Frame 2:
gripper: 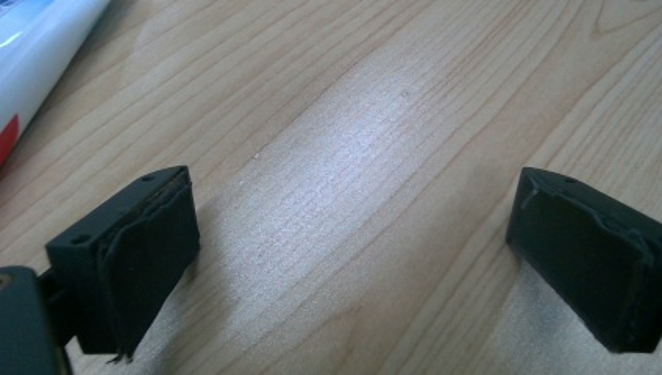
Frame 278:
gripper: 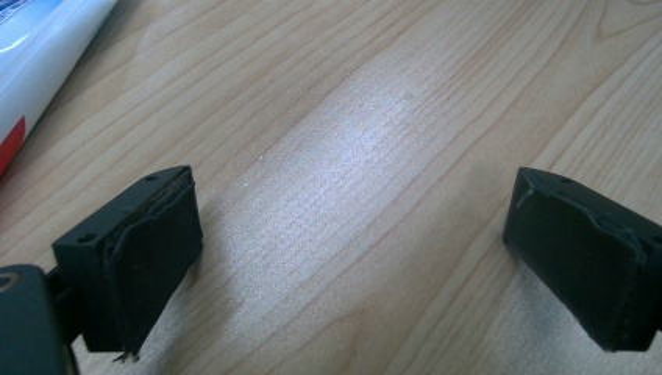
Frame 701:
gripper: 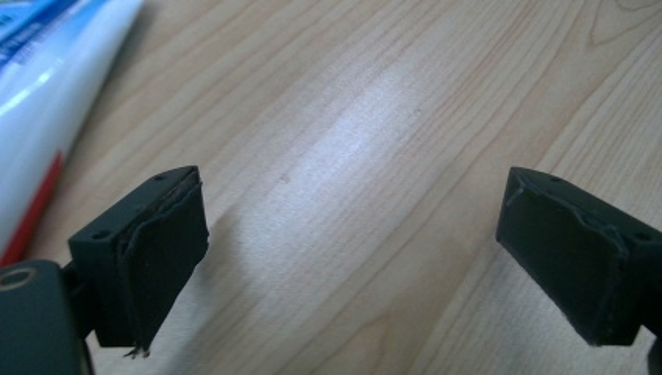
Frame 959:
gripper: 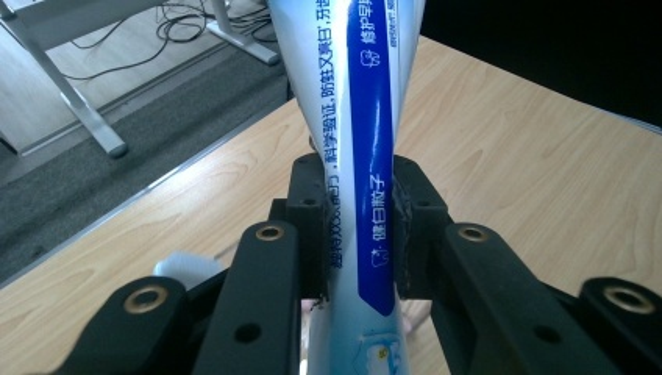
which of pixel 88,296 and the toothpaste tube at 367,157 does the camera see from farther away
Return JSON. {"answer": "pixel 88,296"}
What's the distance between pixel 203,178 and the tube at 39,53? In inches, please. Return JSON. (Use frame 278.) {"answer_in": 2.5}
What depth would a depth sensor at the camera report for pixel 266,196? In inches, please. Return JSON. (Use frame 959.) {"answer_in": 13.3}
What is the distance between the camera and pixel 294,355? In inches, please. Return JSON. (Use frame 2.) {"answer_in": 3.4}
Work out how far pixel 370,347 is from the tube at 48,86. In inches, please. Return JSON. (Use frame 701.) {"answer_in": 5.0}
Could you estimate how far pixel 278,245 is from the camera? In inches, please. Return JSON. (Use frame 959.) {"answer_in": 2.8}
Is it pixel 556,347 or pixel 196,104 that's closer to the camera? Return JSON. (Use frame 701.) {"answer": "pixel 556,347"}
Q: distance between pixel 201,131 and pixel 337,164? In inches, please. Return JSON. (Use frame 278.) {"answer_in": 1.8}
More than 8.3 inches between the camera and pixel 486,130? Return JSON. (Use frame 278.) {"answer": false}
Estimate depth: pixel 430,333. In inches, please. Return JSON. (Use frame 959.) {"answer_in": 10.1}
